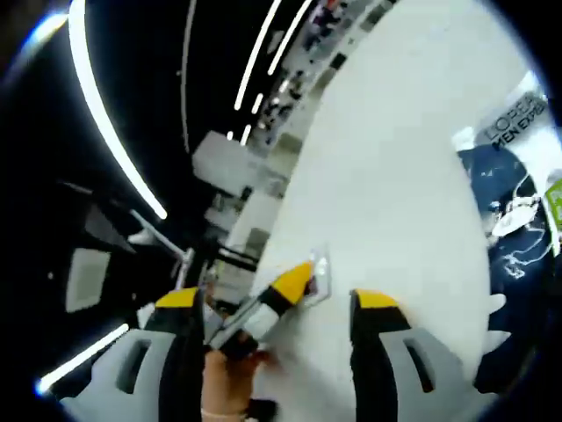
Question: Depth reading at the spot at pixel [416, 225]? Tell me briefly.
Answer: Looks like 9.2cm.

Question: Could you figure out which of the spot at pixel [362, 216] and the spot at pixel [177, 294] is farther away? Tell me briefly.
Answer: That would be the spot at pixel [362, 216].

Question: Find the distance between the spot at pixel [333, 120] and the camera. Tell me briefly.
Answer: I'd say 37.0cm.

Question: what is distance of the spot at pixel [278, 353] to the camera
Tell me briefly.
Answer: 16.6cm from the camera.

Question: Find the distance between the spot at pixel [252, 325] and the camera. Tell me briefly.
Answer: Its depth is about 14.3cm.

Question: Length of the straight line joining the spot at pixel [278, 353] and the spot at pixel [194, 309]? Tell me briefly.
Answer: They're about 14.4cm apart.

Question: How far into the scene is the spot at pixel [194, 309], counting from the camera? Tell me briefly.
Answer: 8.2cm from the camera.

